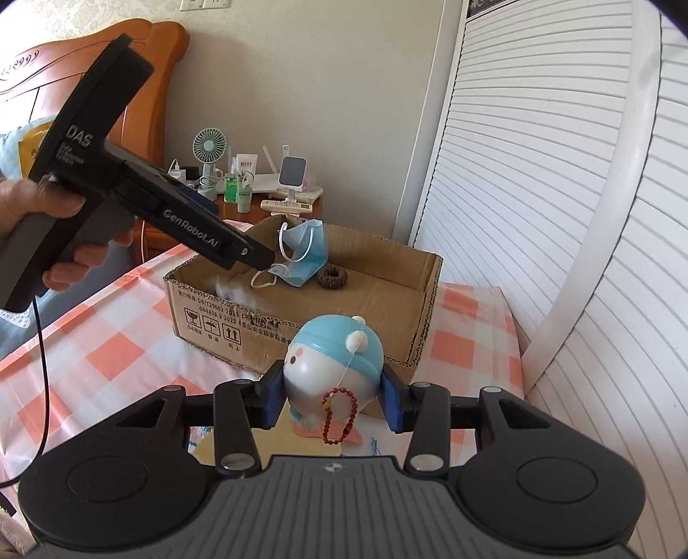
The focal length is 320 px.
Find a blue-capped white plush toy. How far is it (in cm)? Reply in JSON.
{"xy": [333, 352], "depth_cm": 12.2}
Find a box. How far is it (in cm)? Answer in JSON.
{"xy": [249, 329], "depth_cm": 26.9}
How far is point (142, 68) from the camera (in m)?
0.107
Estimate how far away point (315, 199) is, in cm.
89.9
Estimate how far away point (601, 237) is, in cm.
26.1
